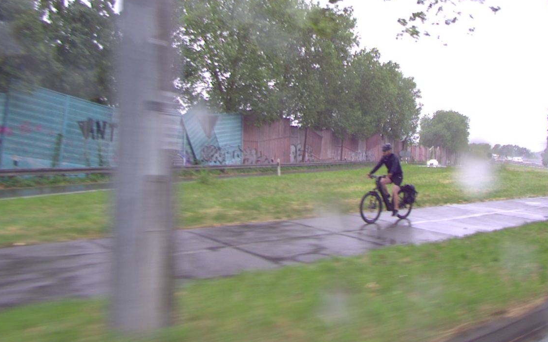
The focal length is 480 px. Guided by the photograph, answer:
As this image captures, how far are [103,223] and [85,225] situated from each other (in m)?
0.37

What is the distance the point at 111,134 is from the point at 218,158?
10.5m

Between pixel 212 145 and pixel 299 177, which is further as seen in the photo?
pixel 212 145

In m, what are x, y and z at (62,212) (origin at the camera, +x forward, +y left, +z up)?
(12.75, 5.22, -0.98)

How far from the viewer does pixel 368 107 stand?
66.5 m

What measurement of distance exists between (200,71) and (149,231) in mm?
27852

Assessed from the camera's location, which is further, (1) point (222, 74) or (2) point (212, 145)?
(1) point (222, 74)

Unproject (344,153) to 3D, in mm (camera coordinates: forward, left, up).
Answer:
(63589, -9345, 2193)

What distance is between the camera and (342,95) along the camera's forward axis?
57.2m

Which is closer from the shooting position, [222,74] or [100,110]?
[100,110]

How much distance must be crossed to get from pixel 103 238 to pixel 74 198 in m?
7.92

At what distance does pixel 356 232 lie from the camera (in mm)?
9589

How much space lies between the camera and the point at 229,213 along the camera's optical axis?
11.4 m

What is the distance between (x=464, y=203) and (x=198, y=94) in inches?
1310

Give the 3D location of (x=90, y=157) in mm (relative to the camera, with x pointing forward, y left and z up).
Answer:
(28134, 10118, 735)

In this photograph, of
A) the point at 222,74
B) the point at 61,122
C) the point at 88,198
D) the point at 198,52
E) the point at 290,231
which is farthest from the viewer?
the point at 222,74

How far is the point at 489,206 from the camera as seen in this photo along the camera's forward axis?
47.3 feet

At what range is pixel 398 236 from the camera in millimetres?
9340

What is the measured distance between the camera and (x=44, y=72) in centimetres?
2800

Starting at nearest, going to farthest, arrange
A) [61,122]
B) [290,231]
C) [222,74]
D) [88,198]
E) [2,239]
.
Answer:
[2,239] < [290,231] < [88,198] < [61,122] < [222,74]

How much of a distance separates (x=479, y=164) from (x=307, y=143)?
718 inches

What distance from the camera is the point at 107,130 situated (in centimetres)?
2913

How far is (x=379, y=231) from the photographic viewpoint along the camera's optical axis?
9858 mm
